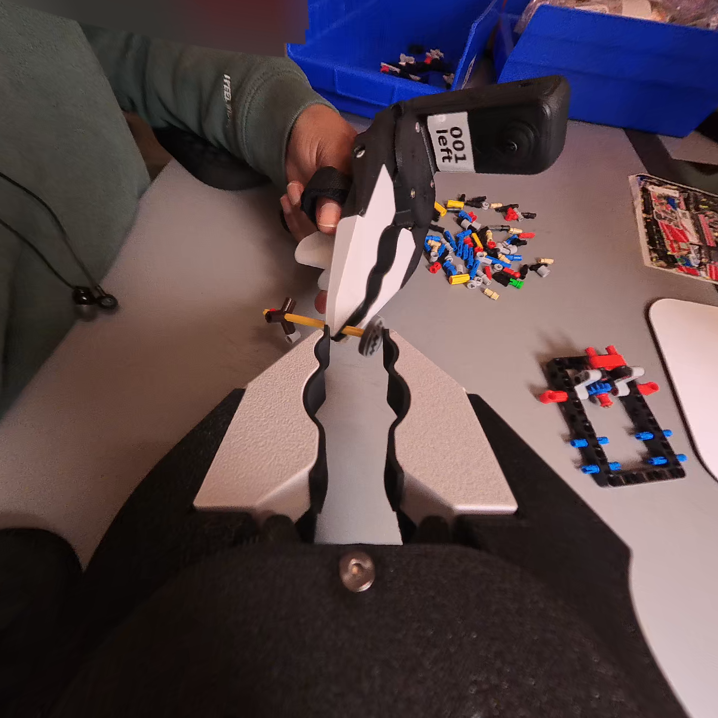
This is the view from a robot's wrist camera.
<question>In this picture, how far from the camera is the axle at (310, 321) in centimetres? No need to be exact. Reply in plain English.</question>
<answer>The axle at (310, 321) has a depth from the camera of 18 cm.</answer>
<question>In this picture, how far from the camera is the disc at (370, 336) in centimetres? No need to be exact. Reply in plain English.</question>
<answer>The disc at (370, 336) has a depth from the camera of 15 cm.</answer>
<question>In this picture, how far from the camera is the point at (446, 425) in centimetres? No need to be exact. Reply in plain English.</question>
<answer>The point at (446, 425) has a depth from the camera of 8 cm.</answer>
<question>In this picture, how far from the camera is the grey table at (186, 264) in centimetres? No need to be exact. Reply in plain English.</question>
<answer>The grey table at (186, 264) has a depth from the camera of 26 cm.</answer>
